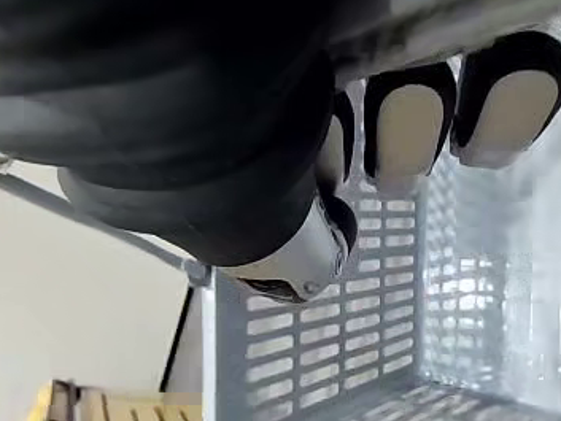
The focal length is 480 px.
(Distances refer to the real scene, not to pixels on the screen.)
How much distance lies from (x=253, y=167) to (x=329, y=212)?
45 mm

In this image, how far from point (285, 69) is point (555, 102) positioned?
0.064 metres

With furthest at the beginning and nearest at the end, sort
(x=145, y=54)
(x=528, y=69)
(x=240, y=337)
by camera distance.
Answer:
(x=240, y=337) > (x=528, y=69) > (x=145, y=54)

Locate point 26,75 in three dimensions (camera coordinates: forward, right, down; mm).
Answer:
(59, -29, -15)

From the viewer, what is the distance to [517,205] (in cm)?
30.6

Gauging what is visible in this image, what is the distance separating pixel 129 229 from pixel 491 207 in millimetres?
291

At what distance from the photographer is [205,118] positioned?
62mm

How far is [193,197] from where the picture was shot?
74mm

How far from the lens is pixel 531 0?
0.207ft

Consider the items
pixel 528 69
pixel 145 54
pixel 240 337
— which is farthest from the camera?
pixel 240 337

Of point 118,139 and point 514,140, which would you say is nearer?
point 118,139

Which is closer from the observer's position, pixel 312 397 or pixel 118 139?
pixel 118 139

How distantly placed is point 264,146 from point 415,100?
0.042 metres

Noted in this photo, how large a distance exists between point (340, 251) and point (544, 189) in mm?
230

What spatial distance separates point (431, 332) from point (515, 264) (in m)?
0.085

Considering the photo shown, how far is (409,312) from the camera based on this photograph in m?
0.355

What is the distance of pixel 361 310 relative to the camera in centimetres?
32.8

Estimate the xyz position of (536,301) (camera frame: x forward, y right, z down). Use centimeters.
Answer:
(29.7, 16.6, 5.8)

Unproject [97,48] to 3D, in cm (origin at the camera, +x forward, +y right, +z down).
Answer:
(5.5, -1.9, -1.7)

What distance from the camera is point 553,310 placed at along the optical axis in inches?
11.32

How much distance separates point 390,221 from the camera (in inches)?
13.26

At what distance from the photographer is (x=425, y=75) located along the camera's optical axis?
0.093 meters
